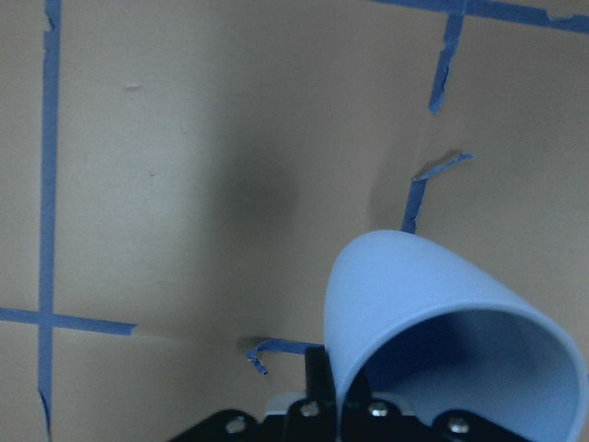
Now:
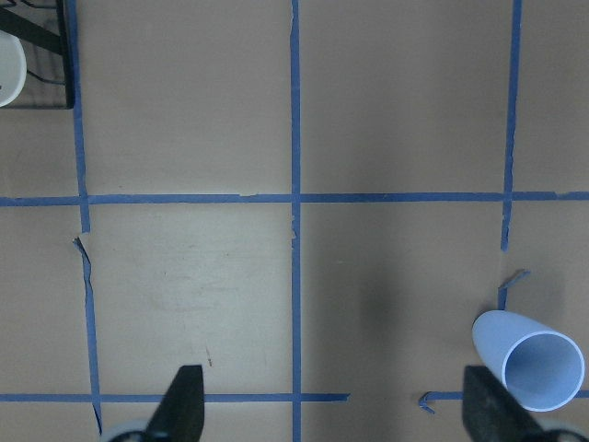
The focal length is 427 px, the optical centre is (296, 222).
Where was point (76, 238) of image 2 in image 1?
out of view
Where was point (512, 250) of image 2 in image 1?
[448, 111]
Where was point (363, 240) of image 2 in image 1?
[177, 50]
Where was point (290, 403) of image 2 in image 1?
[33, 327]
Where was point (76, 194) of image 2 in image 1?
out of view
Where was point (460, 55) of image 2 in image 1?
out of view
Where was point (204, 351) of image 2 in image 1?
out of view
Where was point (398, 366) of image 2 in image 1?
[223, 289]
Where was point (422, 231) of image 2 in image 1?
[290, 49]
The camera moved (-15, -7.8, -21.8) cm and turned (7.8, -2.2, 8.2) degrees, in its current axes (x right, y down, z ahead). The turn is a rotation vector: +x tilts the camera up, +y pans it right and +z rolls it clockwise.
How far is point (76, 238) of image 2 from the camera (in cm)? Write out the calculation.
Same point in image 1: out of view, so can't triangulate
Estimated depth ~ 48.7 cm
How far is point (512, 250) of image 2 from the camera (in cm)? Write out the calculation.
Same point in image 1: (448, 111)
Lens distortion: small
Without the rotation = (448, 111) rotated by (-7.8, 2.2, -8.2) degrees = (449, 149)
Shift in y = 149 - 250 = -101 px
Pixels from centre = 149 - 222 = -73 px
Depth = (focal length * move down - pixels from centre * move ahead) / shift = (427 * (-7.8) - (-73) * (-21.8)) / (-101) = (-3330.6 - 1591.4) / (-101) = -4922 / (-101) = 48.7 cm
